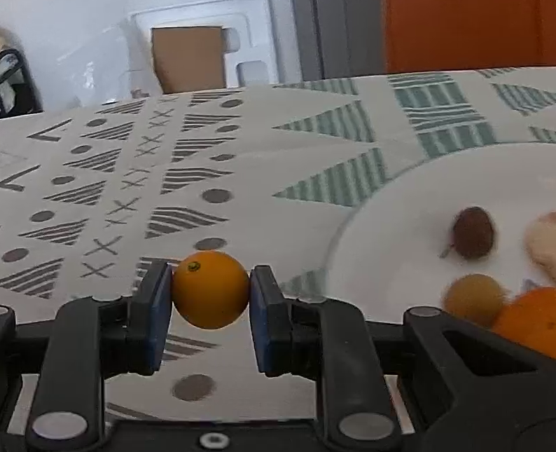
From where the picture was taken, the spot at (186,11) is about 61.4 inches away.
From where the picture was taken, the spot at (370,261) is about 9.2 inches away.
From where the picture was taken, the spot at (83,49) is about 59.8 inches away.
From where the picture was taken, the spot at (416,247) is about 9.8 inches away.
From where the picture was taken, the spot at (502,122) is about 13.9 inches away.
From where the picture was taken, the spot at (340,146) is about 14.2 inches away.
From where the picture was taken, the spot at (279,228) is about 11.8 inches away.
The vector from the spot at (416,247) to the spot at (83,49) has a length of 61.0 inches.
